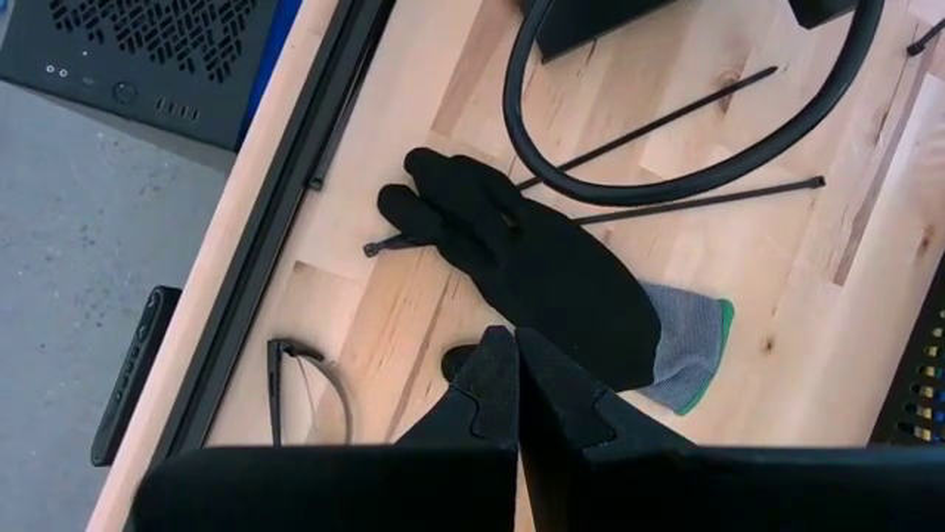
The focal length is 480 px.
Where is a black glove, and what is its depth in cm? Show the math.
Position in the image: (552, 280)
Edge pixels: (407, 170), (655, 357)
Span in the image = √((655 - 407)² + (357 - 170)²) = 311 px
True span ≈ 19.6 cm
Depth = focal length · true span / span in the image = 480 · 19.6 / 311 = 30.3 cm
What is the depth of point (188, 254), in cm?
103.6
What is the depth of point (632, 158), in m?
0.31
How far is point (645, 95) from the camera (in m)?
0.31
